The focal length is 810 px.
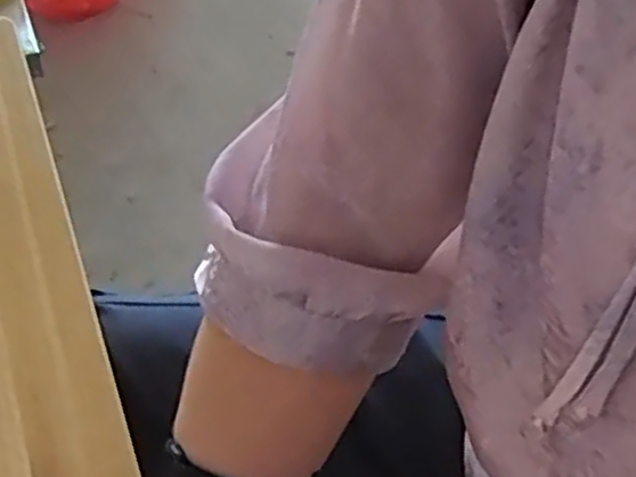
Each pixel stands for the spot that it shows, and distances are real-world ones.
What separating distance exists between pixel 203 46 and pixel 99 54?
0.215 metres

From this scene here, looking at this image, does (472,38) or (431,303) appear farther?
(431,303)

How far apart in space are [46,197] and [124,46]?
37.39 inches

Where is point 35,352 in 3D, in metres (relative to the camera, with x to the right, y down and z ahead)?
(-0.183, 0.074, 0.507)

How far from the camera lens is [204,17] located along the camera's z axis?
5.149ft

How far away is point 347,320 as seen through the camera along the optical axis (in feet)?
1.068

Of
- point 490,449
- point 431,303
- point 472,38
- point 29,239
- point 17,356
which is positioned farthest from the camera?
point 29,239

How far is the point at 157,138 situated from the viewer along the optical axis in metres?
1.392

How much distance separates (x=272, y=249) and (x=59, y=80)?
1.135m

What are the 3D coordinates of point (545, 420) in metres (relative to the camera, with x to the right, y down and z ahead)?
(0.068, 0.055, 0.248)

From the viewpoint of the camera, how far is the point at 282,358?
0.327 meters

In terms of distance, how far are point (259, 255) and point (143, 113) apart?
3.771ft

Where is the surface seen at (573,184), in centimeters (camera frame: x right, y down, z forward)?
(6.6, -1.4, 21.8)

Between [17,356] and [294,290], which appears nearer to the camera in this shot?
[294,290]

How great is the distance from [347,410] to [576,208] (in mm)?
169

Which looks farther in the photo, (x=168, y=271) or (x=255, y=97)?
(x=255, y=97)

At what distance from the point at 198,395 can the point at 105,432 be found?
142 millimetres

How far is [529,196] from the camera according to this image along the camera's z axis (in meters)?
0.261

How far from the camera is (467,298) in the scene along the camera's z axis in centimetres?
27.9

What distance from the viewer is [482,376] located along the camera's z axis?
11.34 inches

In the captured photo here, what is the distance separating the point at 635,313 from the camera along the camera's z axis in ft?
0.685

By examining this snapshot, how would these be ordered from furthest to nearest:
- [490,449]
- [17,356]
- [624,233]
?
[17,356]
[490,449]
[624,233]

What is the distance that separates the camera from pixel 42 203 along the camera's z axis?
0.581 metres
